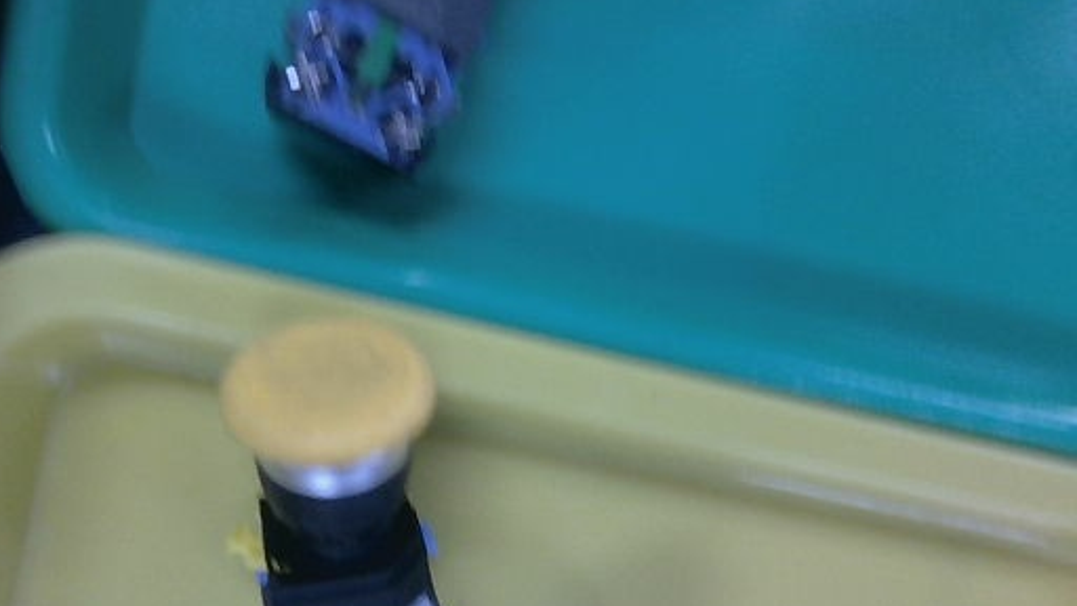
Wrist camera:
the depth at the yellow button located at <335, 390>?
Somewhere near 17.1 centimeters.
Tell me the width of the yellow button located at <335, 390> in the real world.
3.8 centimeters wide.
